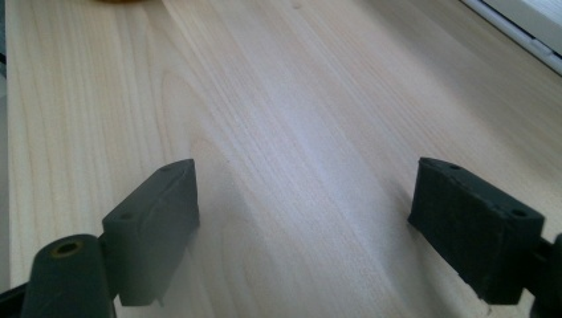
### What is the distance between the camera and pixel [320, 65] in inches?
5.5 in

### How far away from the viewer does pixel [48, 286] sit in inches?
1.9 in

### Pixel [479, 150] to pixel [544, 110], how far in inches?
1.6 in

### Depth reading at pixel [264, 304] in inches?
3.5 in

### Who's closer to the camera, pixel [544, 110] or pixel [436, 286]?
pixel [436, 286]

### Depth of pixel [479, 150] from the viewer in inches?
4.6 in

